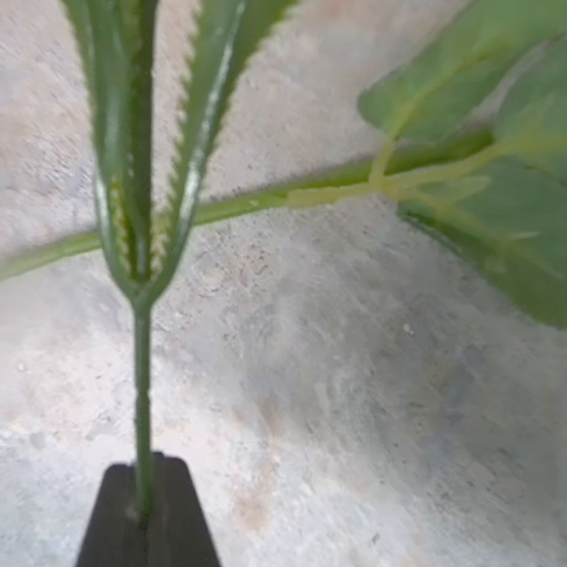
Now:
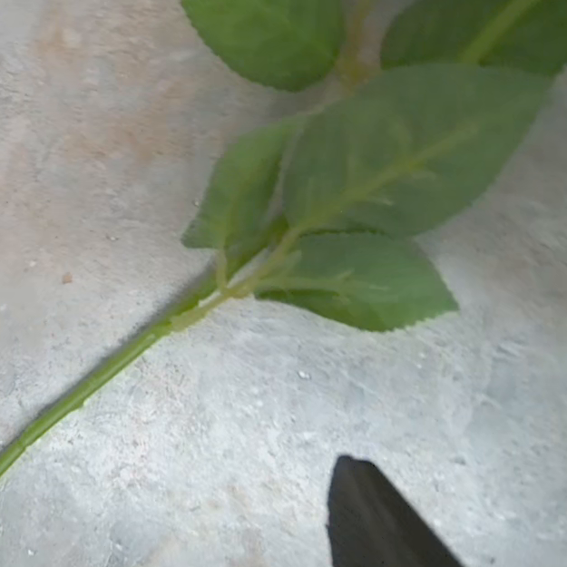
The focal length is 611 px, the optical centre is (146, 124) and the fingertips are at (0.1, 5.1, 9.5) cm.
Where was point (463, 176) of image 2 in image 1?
out of view
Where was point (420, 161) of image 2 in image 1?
out of view
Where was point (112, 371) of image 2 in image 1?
[190, 223]
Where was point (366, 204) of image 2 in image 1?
out of view
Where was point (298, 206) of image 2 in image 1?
[516, 122]
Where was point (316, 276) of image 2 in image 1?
[487, 220]
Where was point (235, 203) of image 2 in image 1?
[440, 84]
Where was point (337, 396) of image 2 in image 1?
[438, 370]
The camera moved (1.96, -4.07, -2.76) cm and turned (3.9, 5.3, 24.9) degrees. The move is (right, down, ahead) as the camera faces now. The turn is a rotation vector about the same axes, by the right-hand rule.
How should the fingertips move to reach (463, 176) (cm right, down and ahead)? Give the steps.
In image 1: out of view, so can't triangulate
Estimated depth ≈ 14.8 cm
Right of the camera = (x - centre x) * depth / focal length = (463 - 146) * 14.8 / 611 = 7.7 cm
Down from the camera = (y - centre y) * depth / focal length = (176 - 124) * 14.8 / 611 = 1.3 cm
Offset = (right, down, depth) - fingertips = (7.7, 1.3, 14.8) - (0.1, 5.1, 9.5) = (7.6, -3.8, 5.3) cm
If I closed now, would that point be between the fingertips? no
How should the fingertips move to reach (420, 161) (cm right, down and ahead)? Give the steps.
In image 1: out of view, so can't triangulate
Estimated depth ≈ 14.7 cm
Right of the camera = (x - centre x) * depth / focal length = (420 - 146) * 14.7 / 611 = 6.6 cm
Down from the camera = (y - centre y) * depth / focal length = (161 - 124) * 14.7 / 611 = 0.9 cm
Offset = (right, down, depth) - fingertips = (6.6, 0.9, 14.7) - (0.1, 5.1, 9.5) = (6.5, -4.2, 5.2) cm
If I closed now, would that point be between the fingertips? no
